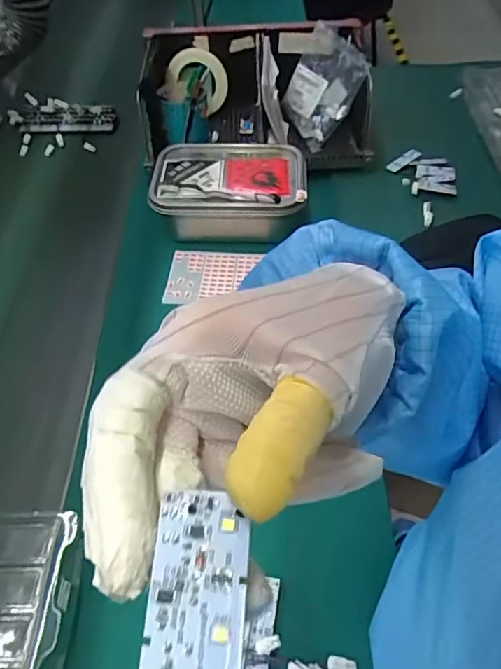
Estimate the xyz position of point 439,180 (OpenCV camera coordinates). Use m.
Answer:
(0.331, -0.270, 0.877)

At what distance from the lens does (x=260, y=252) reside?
836mm

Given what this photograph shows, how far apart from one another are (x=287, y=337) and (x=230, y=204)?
635mm

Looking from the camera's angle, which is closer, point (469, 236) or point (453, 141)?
point (469, 236)

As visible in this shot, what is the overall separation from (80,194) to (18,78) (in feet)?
0.877

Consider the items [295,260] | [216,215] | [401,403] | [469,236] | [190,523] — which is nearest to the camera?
[190,523]

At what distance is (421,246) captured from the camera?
690 mm

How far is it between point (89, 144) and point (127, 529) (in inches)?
40.29

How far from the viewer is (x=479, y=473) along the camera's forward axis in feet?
0.963

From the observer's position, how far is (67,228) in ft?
3.144

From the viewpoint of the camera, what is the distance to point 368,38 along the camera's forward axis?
6.994 feet

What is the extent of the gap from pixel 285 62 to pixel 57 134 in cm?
47.8

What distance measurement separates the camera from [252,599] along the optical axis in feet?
0.438

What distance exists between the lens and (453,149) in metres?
0.947

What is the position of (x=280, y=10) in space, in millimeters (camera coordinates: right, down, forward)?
(84, -918, 1409)

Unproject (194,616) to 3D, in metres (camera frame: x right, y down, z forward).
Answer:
(-0.013, 0.067, 0.125)

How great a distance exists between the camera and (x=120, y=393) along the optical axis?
14.7 cm

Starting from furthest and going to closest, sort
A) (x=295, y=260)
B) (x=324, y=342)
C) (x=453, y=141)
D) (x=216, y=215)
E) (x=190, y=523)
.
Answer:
(x=453, y=141) → (x=216, y=215) → (x=295, y=260) → (x=324, y=342) → (x=190, y=523)

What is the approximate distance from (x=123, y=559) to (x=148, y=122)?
86.1cm

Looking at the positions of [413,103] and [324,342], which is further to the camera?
[413,103]

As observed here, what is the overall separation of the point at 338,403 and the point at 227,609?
0.059m

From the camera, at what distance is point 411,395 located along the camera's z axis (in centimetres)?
21.0

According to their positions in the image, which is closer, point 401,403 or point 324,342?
point 324,342
